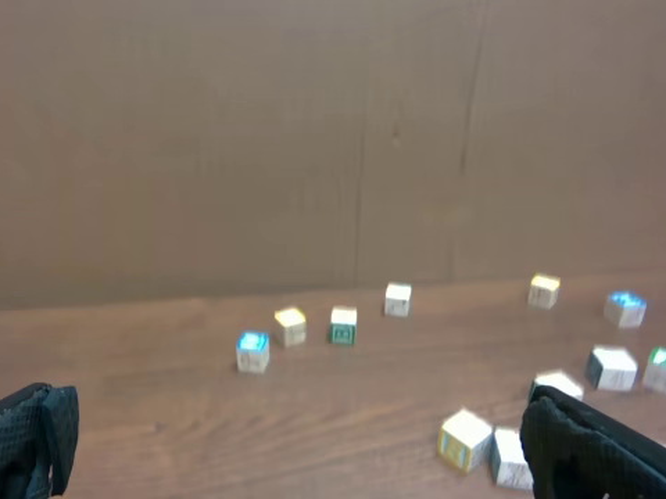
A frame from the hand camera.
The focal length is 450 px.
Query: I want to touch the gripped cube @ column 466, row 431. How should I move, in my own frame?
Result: right 15.3 cm, then down 22.5 cm, then forward 19.6 cm
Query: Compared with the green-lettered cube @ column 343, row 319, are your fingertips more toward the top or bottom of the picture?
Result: bottom
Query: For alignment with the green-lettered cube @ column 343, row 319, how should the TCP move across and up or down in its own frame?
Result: right 7.3 cm, then down 23.7 cm
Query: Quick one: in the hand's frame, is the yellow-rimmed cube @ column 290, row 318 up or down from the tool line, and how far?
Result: down 23.8 cm
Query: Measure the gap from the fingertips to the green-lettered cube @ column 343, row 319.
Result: 45.0 cm
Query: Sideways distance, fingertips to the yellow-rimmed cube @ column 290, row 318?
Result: right 1.0 cm
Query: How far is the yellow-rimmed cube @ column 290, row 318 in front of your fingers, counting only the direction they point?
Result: 37.9 cm
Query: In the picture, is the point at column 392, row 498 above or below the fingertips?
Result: below
